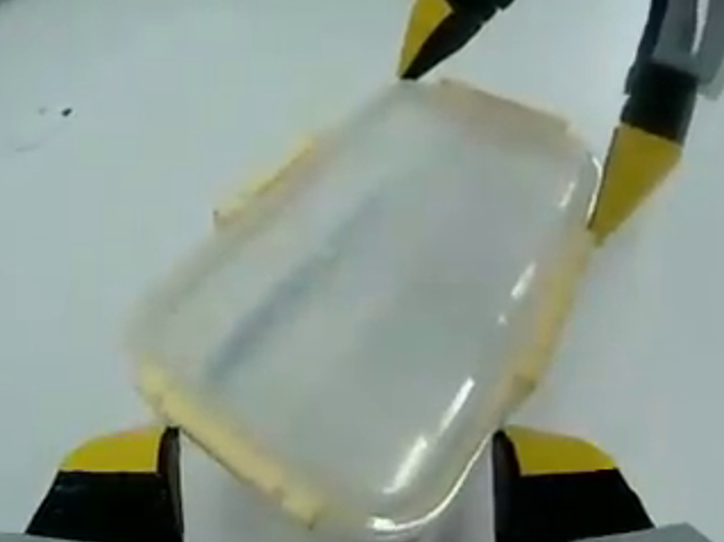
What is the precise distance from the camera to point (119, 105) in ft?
1.09

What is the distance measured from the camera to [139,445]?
0.09m

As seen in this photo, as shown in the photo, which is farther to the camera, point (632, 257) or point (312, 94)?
point (312, 94)

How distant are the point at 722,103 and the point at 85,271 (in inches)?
20.05

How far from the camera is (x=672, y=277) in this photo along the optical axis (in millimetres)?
221

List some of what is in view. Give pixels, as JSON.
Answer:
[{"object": "clear plastic food container", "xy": [380, 295]}]

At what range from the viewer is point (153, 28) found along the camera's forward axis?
428 millimetres

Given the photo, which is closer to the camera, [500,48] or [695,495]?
[695,495]

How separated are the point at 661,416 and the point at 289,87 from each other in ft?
1.04

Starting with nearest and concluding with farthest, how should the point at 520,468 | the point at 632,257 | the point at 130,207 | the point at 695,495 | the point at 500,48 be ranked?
the point at 520,468
the point at 695,495
the point at 632,257
the point at 130,207
the point at 500,48

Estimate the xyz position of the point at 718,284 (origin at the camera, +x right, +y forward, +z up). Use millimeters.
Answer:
(198, 215, -15)

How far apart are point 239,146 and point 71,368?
172mm

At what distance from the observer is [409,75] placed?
20.5cm

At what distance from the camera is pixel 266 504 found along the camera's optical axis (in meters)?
0.17

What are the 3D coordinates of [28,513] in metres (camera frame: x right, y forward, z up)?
(-0.139, 0.151, -0.111)

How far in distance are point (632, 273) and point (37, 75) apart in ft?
1.77

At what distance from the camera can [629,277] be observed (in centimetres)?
22.3

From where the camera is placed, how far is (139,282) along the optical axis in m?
0.23
